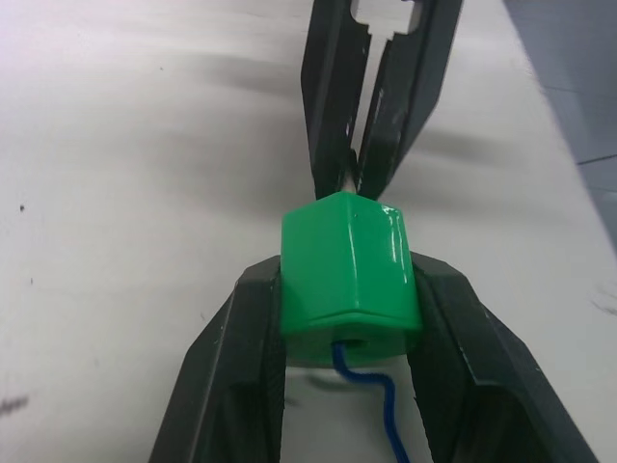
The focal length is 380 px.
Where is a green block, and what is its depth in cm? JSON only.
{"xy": [348, 289], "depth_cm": 7.0}
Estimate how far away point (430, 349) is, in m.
0.072
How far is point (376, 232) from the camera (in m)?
0.080
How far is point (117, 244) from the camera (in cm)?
10.7
